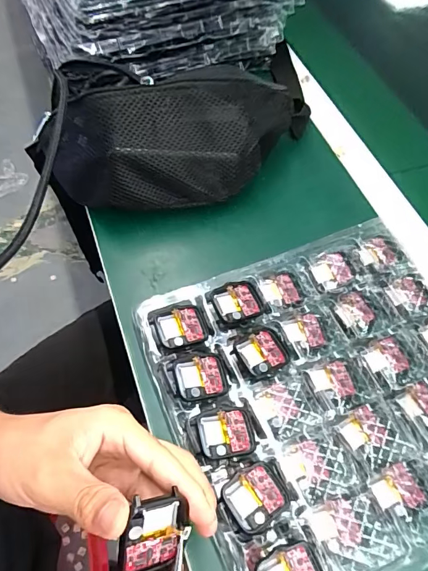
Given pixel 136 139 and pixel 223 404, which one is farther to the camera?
pixel 136 139

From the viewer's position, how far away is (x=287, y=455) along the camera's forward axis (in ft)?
1.01

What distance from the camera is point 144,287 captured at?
407mm

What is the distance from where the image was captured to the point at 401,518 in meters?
0.28

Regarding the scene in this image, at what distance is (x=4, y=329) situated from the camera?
3.844 ft

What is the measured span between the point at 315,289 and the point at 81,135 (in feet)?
0.89

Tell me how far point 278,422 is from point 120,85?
0.33 meters

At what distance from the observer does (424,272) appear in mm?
402

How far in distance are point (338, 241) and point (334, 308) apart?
73mm

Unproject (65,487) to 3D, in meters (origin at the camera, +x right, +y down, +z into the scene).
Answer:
(-0.079, 0.107, 0.204)

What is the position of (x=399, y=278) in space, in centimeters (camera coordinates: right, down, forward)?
(17.6, -0.4, 39.8)

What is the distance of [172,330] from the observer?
350 mm

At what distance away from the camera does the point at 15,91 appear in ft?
4.95

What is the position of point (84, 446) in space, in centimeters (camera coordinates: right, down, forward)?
(-7.6, 9.6, 23.1)

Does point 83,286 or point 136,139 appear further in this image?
point 83,286

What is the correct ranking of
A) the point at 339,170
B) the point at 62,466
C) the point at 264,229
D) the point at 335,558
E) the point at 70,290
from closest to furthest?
the point at 62,466, the point at 335,558, the point at 264,229, the point at 339,170, the point at 70,290

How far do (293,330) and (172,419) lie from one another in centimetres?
13.3

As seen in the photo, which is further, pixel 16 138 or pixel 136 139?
pixel 16 138

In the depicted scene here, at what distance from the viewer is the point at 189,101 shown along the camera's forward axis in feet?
1.34

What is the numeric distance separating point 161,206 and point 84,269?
2.858 ft

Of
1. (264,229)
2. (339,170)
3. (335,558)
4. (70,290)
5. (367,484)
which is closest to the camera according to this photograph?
(335,558)

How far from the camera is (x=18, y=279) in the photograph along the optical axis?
3.966ft

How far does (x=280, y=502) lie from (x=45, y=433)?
0.17 metres
